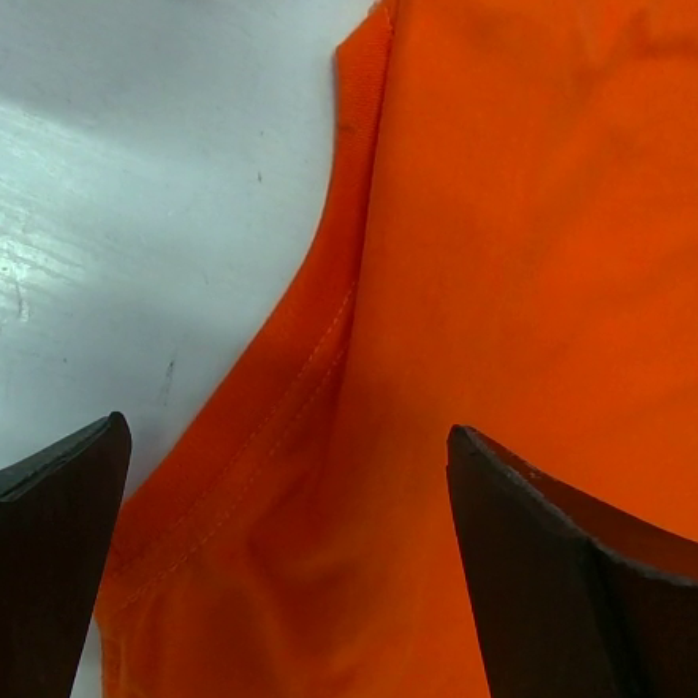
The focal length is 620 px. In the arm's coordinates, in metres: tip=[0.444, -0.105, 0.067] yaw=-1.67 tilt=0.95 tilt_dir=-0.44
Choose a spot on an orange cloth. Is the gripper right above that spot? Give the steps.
Orange cloth: pixel (572, 269)
Going straight down, the gripper lands at: (228, 417)
Error right in the image ≈ 0.135 m
Error up in the image ≈ 0.054 m
Image right, in the arm's axes = (cos(yaw), sin(yaw)) = (cos(-1.67), sin(-1.67)) = (-0.099, -0.995)
Image up, in the arm's axes = (-sin(yaw), cos(yaw)) = (0.995, -0.099)
Move = error right × image right + error up × image up = 0.135 × (-0.099, -0.995) + 0.054 × (0.995, -0.099) = (0.040, -0.140) m
Target = tip + move = (0.444, -0.105) + (0.040, -0.140) = (0.484, -0.245) m
Distance to move = √(0.040² + (-0.140)²) = 0.146 m
Lined up (within 0.02 m)? 0.146 ≥ 0.02, so no
